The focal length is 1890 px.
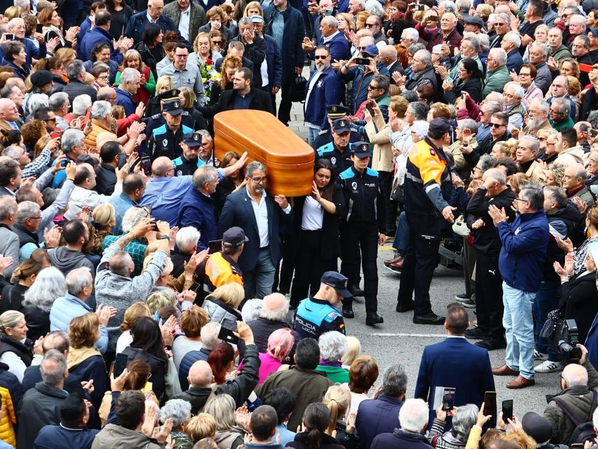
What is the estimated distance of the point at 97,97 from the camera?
79.9ft

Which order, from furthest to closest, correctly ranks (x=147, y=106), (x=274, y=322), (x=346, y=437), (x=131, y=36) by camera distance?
(x=131, y=36), (x=147, y=106), (x=274, y=322), (x=346, y=437)

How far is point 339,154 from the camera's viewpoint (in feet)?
73.6

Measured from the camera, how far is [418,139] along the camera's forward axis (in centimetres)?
2311

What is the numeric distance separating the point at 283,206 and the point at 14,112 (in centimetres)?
392

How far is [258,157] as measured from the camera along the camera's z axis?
68.2 ft

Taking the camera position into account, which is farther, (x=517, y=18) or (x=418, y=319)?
(x=517, y=18)

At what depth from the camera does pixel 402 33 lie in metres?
32.1

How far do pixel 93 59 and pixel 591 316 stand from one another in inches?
481

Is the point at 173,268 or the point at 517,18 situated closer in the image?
the point at 173,268

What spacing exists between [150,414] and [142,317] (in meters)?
1.97

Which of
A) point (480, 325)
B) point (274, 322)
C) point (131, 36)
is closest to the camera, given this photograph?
point (274, 322)

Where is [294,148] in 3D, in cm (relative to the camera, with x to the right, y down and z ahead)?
(-5, -83, 2055)

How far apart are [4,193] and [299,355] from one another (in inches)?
216

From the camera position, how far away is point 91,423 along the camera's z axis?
45.3 ft

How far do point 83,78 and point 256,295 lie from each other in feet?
18.3

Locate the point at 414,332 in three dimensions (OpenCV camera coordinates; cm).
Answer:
(133, 124, 2189)

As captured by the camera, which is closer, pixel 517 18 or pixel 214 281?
pixel 214 281

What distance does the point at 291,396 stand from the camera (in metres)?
13.5

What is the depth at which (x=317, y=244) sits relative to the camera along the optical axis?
71.3 ft

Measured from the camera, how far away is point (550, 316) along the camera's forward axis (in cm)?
1931

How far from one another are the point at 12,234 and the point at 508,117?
31.3 ft

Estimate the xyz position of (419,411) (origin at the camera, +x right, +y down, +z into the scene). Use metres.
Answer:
(0.82, 1.26, 12.78)
